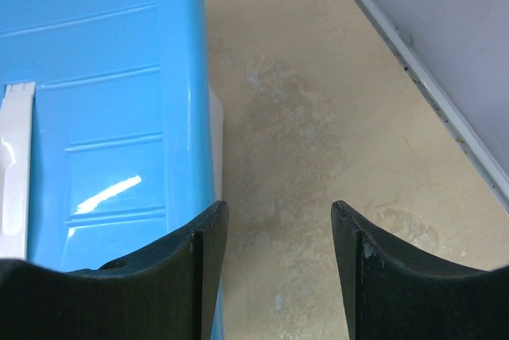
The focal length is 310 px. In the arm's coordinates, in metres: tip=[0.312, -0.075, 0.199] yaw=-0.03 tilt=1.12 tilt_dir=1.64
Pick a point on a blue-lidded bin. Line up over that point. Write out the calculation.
Blue-lidded bin: pixel (109, 54)
Going straight down, the gripper lands at: (314, 226)
Offset right in the image ≈ -0.121 m
Offset up in the image ≈ 0.107 m
Image right, in the arm's axes = (cos(yaw), sin(yaw)) = (cos(-0.03), sin(-0.03)) = (1.000, -0.030)
Image up, in the arm's axes = (-sin(yaw), cos(yaw)) = (0.030, 1.000)
Move = offset right * image right + offset up * image up = -0.121 * (1.000, -0.030) + 0.107 * (0.030, 1.000) = (-0.118, 0.111) m
New position = tip + move = (0.312, -0.075) + (-0.118, 0.111) = (0.194, 0.036) m
Distance to move = sqrt((-0.118)^2 + 0.111^2) = 0.162 m
Lined up already (within 0.02 m)? 0.162 >= 0.02, so no
